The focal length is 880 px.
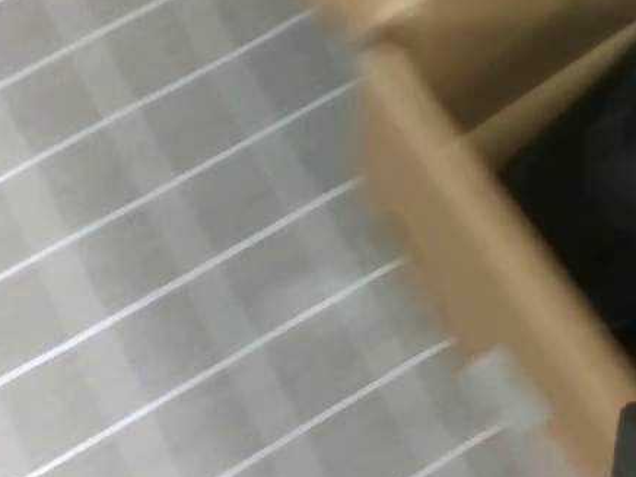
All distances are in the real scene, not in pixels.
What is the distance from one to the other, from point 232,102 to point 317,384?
0.426 ft

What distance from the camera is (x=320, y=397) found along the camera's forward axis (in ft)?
1.15

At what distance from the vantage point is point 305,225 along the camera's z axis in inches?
14.67

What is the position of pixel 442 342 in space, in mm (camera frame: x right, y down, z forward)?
(50, 42, 353)

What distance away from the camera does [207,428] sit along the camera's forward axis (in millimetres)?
347

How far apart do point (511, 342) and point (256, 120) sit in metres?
0.17

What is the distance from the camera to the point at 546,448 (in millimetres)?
336

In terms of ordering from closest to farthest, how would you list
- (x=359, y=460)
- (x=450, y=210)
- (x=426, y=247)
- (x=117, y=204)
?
(x=450, y=210) → (x=426, y=247) → (x=359, y=460) → (x=117, y=204)

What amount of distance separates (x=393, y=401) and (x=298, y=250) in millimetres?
74

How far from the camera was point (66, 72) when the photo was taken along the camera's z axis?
1.317 ft

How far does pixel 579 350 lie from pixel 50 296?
0.23 meters

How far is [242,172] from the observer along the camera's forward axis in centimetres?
38.2

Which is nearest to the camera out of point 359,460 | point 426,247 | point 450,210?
point 450,210

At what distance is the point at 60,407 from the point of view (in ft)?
1.16

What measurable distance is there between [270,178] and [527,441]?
152 millimetres

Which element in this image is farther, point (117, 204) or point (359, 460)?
point (117, 204)

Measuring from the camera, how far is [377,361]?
1.156 ft

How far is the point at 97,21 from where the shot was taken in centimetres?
40.9

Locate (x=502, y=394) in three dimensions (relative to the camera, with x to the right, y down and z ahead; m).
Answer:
(0.065, 0.055, 0.306)

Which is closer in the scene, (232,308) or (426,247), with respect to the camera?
(426,247)

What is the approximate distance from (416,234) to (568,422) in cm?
8.5

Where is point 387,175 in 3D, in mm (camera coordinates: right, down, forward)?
(24, -21, 303)

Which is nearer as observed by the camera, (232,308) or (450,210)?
(450,210)
